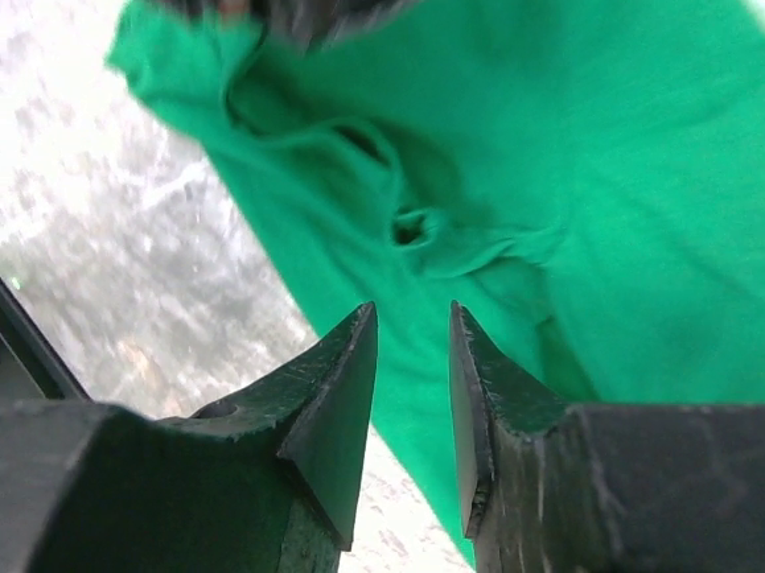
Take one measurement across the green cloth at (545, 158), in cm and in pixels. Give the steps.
Real size: about 21.4 cm
Edges: (313, 325), (750, 12)
Size in the image = sqrt((750 - 313)^2 + (325 - 12)^2) = 538 px
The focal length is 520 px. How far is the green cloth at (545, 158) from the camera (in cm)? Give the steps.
Distance from the camera = focal length * real size / size in the image = 520 * 21.4 / 538 = 20.7 cm
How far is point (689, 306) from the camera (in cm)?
19.2
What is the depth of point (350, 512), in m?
0.11
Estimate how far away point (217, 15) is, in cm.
11.7
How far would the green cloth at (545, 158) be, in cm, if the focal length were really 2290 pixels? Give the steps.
Distance from the camera = focal length * real size / size in the image = 2290 * 21.4 / 538 = 91.1 cm
